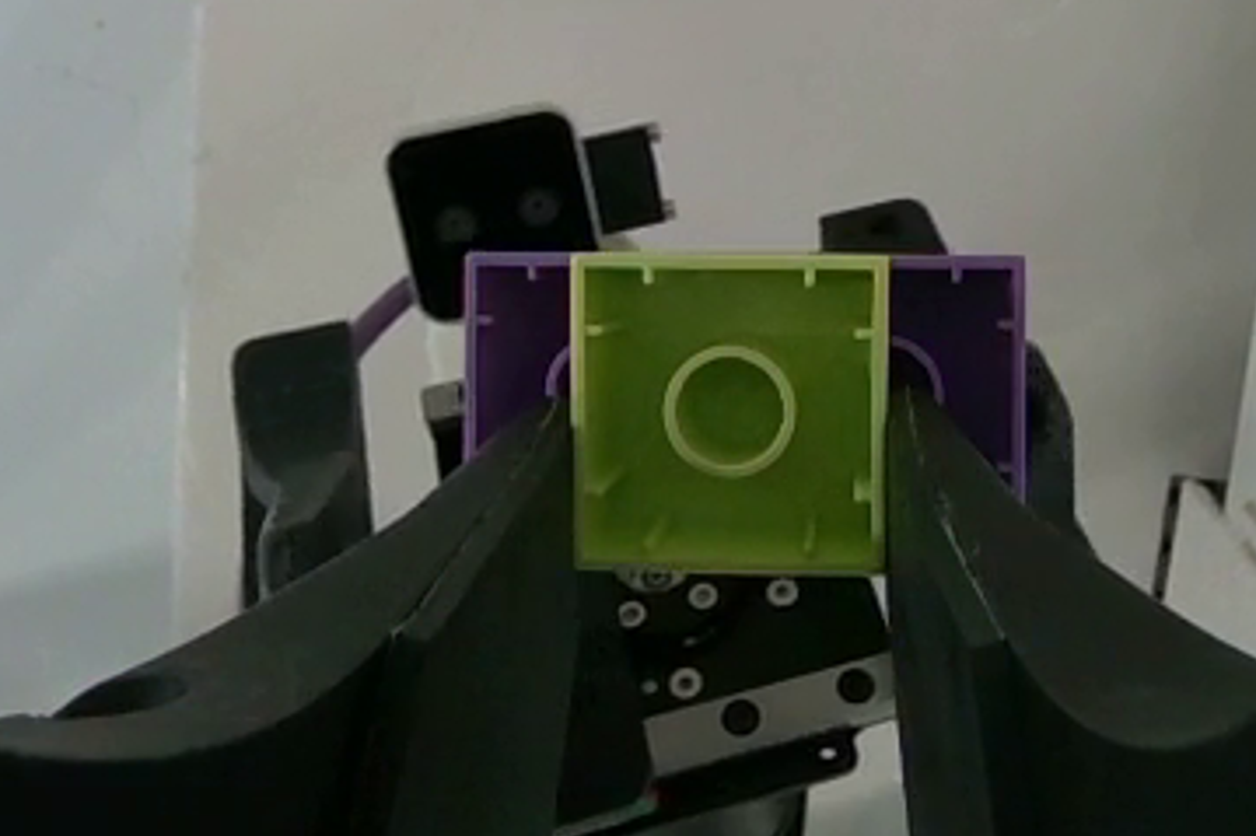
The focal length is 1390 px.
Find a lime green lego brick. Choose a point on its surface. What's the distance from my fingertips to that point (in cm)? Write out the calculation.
Where the fingertips would meet: pixel (738, 416), depth ≈ 14.9 cm
Lime green lego brick: pixel (729, 376), depth ≈ 14.0 cm
Ahead = object depth - fingertip depth = 14.0 - 14.9 = -0.9 cm
Right of the fingertips ≈ -0.1 cm
Down from the fingertips ≈ -0.5 cm
Total distance = √(ahead² + right² + down²) = √((-0.9)² + (-0.1)² + (-0.5)²) = 1.0 cm
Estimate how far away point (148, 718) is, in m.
0.065
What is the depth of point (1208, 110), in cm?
71.6
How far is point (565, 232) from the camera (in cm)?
31.0
